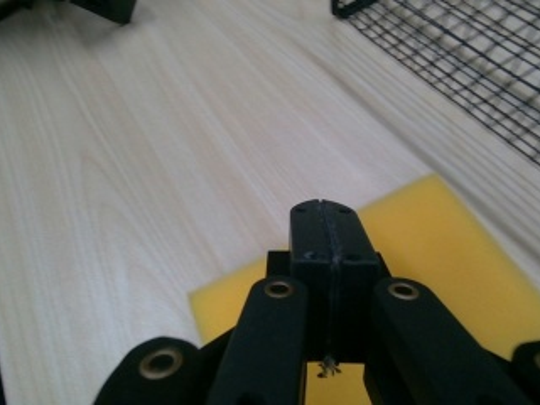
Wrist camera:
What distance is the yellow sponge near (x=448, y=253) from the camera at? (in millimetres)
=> 156
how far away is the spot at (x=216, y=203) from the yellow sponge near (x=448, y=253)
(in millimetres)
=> 112
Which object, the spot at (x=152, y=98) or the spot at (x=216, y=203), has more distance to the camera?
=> spot at (x=152, y=98)
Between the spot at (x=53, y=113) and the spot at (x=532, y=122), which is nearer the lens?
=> spot at (x=532, y=122)
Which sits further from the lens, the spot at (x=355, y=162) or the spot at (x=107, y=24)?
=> spot at (x=107, y=24)
